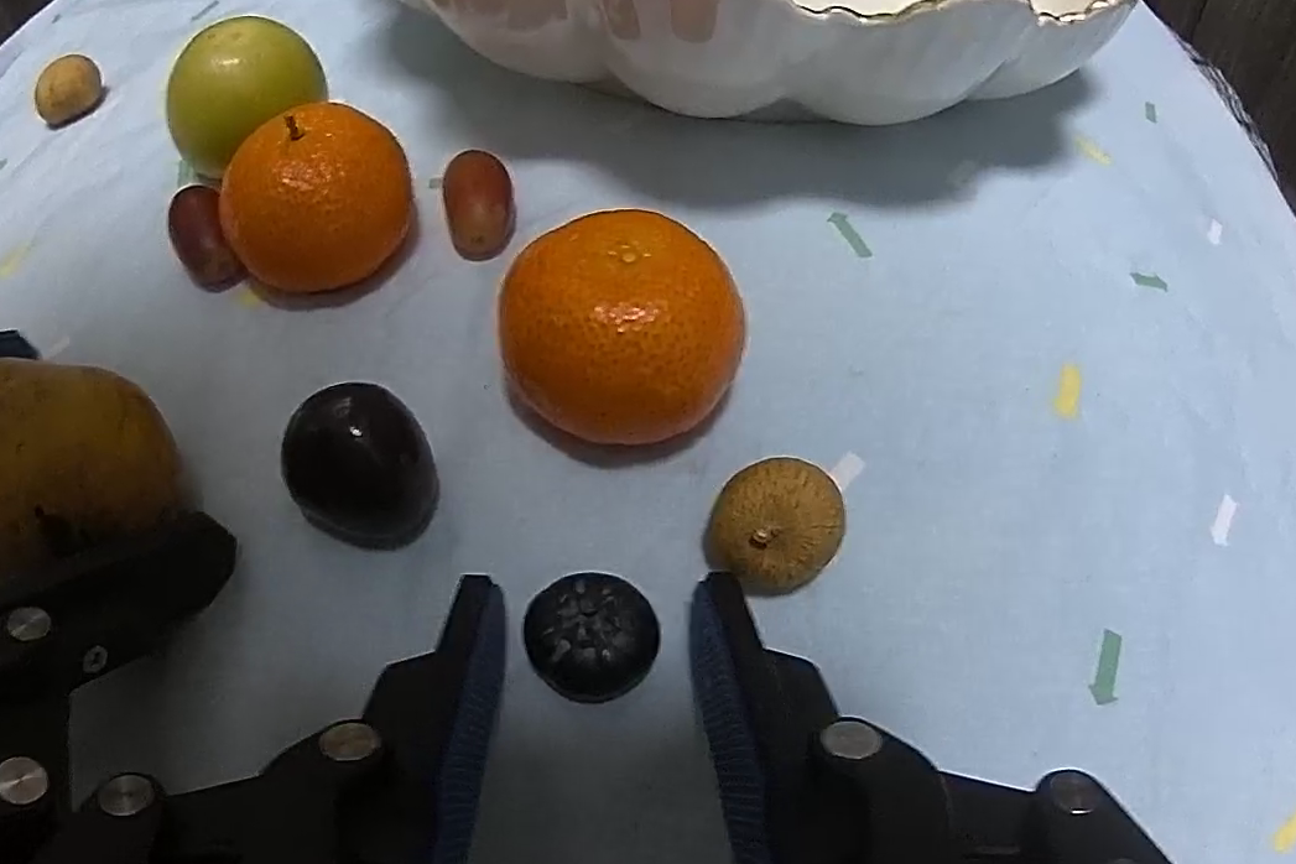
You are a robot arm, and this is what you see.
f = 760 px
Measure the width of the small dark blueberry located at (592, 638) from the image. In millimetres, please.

About 21 millimetres.

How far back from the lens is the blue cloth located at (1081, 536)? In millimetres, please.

About 129 millimetres.

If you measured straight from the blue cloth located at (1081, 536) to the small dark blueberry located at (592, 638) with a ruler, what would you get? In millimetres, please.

About 99 millimetres.

